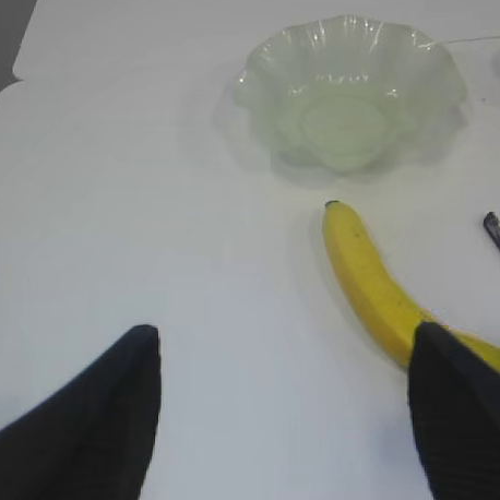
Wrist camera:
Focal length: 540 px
Say the depth of the plate. Report lengths in centimeters. Answer in JSON.
Answer: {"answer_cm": 55.1}
Let's figure out how wide the plate is. Report lengths in centimeters. Answer in JSON.
Answer: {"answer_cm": 20.6}
Please tell me the depth of the banana as seen from the camera. Report lengths in centimeters. Answer in JSON.
Answer: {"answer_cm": 39.7}
